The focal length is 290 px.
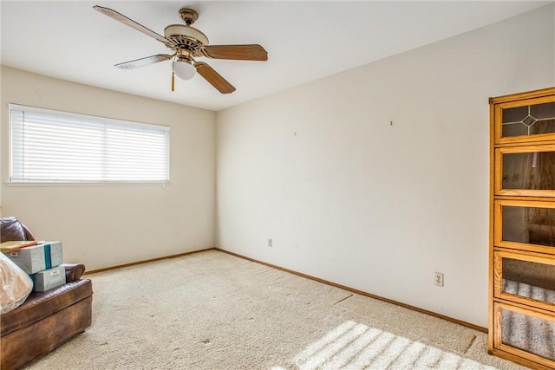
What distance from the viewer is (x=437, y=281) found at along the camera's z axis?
8.39 feet

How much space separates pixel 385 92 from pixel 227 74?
174 cm

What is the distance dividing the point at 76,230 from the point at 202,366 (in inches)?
110

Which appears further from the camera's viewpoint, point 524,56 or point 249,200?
point 249,200

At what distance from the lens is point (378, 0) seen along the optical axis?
200 centimetres

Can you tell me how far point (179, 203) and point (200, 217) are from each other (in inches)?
19.1

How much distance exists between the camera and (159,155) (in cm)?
448

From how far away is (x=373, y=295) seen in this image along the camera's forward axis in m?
3.00

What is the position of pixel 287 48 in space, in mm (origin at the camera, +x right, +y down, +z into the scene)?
(93, -1267, 2705)

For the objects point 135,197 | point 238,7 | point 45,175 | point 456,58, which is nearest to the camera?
point 238,7

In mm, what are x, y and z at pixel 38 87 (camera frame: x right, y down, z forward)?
(-2780, -1140, 3383)

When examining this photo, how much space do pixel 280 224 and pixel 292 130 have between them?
1300 mm

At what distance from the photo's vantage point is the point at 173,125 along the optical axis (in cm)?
458

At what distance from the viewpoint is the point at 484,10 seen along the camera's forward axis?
6.97ft

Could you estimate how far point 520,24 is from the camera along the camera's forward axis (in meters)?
2.16

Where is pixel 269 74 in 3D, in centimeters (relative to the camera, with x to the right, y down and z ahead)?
(-9, -127, 333)

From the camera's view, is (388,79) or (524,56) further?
(388,79)

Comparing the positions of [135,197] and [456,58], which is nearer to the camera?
[456,58]

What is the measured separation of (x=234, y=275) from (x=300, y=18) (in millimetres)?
2950

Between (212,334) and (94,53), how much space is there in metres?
2.79

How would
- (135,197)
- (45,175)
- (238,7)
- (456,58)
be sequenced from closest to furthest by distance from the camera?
1. (238,7)
2. (456,58)
3. (45,175)
4. (135,197)

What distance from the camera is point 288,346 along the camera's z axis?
2117 millimetres

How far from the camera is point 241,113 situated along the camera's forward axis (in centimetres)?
464
